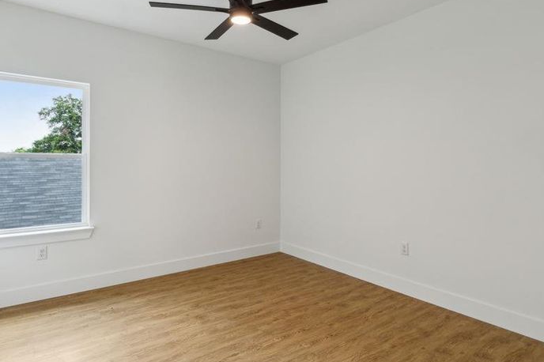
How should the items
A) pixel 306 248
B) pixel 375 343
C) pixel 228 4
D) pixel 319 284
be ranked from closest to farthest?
pixel 375 343, pixel 228 4, pixel 319 284, pixel 306 248

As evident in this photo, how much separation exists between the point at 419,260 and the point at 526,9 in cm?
231

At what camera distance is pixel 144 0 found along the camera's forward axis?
9.98 ft

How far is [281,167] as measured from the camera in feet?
16.9

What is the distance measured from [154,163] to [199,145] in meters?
0.61

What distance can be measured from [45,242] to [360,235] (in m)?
3.25

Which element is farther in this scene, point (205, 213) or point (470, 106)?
point (205, 213)

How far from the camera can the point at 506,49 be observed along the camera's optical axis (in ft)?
9.11

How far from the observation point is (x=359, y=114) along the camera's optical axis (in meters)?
4.01

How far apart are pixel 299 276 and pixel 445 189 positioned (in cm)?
186

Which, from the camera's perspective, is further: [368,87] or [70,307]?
[368,87]

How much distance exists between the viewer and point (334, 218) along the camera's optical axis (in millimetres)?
4367

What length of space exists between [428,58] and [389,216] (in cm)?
163

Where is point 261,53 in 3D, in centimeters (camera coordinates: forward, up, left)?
(451, 169, 14)

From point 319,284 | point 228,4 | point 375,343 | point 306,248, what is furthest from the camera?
point 306,248

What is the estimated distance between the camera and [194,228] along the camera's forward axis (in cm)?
433

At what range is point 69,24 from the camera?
3.37 m

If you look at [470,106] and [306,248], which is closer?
[470,106]

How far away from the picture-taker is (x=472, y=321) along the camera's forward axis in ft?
9.81

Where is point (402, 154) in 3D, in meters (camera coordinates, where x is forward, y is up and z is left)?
(3.58, 0.28, -1.34)

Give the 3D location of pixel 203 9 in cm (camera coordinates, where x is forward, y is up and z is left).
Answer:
(246, 125, 50)

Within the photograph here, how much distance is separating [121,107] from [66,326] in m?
2.16

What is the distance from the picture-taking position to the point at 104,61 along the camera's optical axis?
3.60 m
